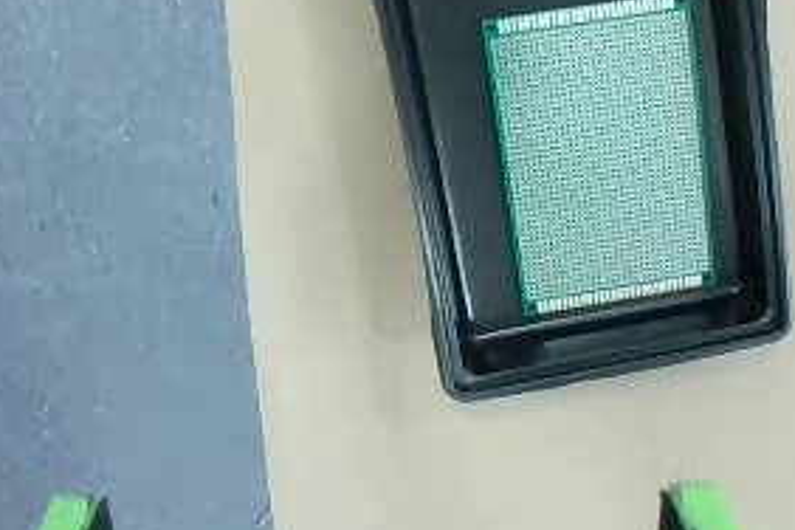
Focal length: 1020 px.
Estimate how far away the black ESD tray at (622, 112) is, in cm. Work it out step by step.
Physical size ≈ 13.3 cm
Opposite edges: (407, 151), (768, 86)
Apparent size = √((768 − 407)² + (151 − 86)²) = 367 px
Depth = focal length × physical size ÷ apparent size = 1020 × 13.3 ÷ 367 = 37.0 cm
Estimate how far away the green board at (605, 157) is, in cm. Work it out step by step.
Physical size ≈ 11.9 cm
Opposite edges: (584, 8), (627, 301)
Apparent size = √((627 − 584)² + (301 − 8)²) = 296 px
Depth = focal length × physical size ÷ apparent size = 1020 × 11.9 ÷ 296 = 41.0 cm
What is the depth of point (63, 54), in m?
1.279
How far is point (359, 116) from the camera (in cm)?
38.7
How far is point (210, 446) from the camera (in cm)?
143.4
